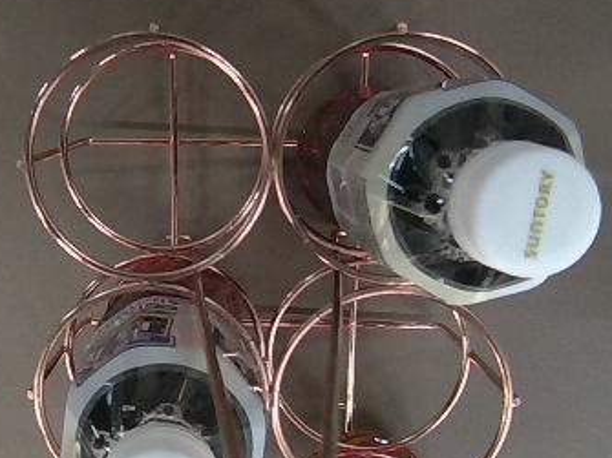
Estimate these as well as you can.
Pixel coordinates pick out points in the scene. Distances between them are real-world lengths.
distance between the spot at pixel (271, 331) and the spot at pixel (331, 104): 11.4 cm.
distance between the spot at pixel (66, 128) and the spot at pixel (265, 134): 9.9 cm.
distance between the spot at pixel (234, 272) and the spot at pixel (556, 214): 24.0 cm.
